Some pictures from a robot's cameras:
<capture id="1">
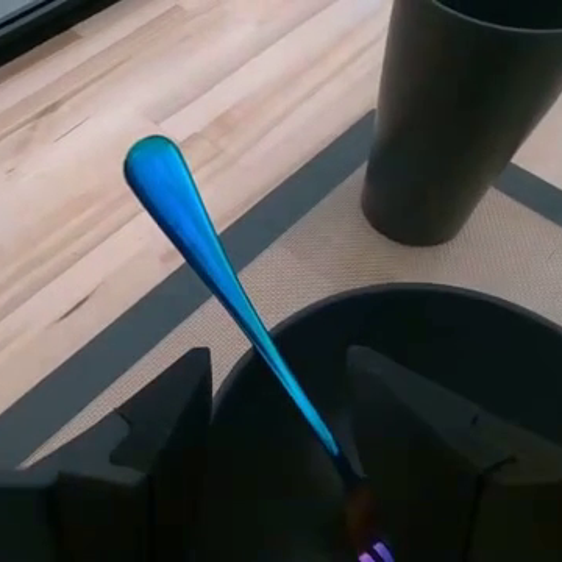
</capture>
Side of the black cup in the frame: right.
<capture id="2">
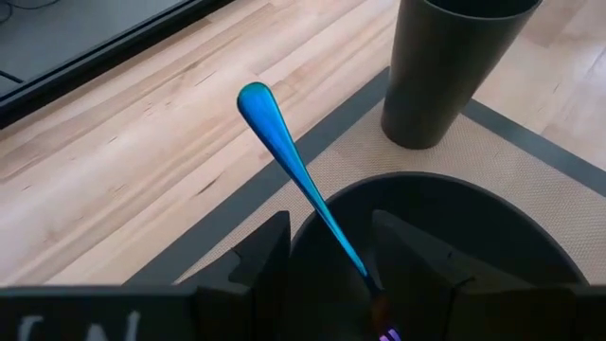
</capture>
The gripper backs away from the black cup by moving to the left.
